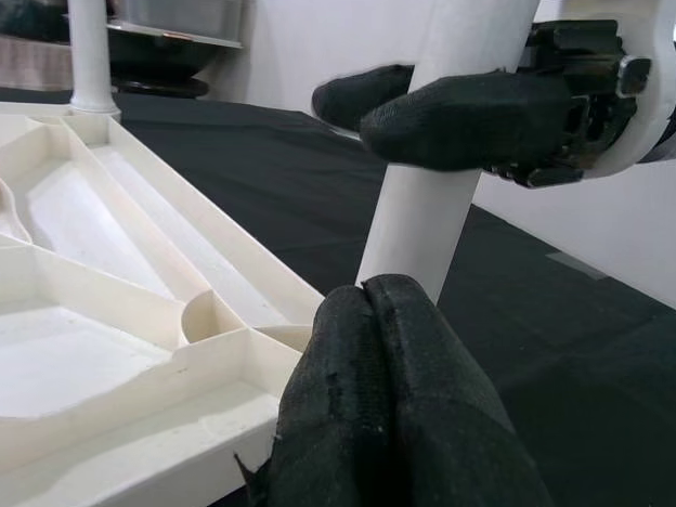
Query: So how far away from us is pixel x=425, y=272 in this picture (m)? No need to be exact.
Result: 0.18 m
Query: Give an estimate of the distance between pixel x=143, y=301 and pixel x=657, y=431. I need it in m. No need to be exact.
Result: 0.31 m
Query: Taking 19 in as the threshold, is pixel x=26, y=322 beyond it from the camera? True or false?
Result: false
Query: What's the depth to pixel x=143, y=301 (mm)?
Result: 230 mm
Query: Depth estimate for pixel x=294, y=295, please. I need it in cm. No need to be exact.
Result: 25 cm
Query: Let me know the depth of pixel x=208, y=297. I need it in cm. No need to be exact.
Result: 22 cm
